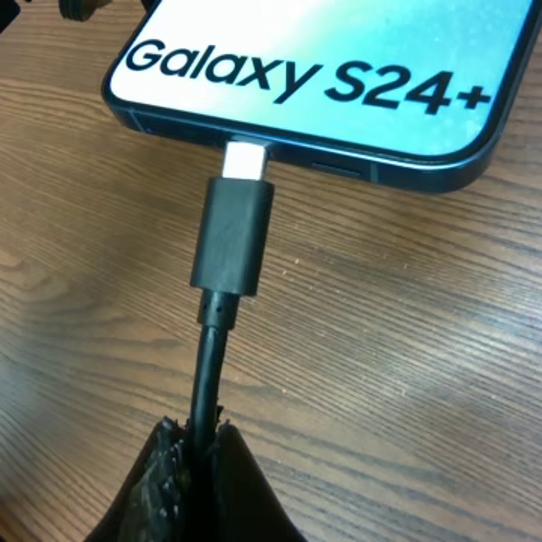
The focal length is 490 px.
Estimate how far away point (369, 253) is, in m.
0.288
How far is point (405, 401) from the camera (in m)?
0.264
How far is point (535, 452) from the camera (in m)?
0.232
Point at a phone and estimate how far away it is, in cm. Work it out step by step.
Position in the image: (362, 83)
Edge pixels: (104, 96), (512, 96)
Size in the image = 512 − 104 = 408 px
Actual size ≈ 7.2 cm
Distance from the camera = focal length × actual size / size in the image = 490 × 7.2 / 408 = 8.6 cm
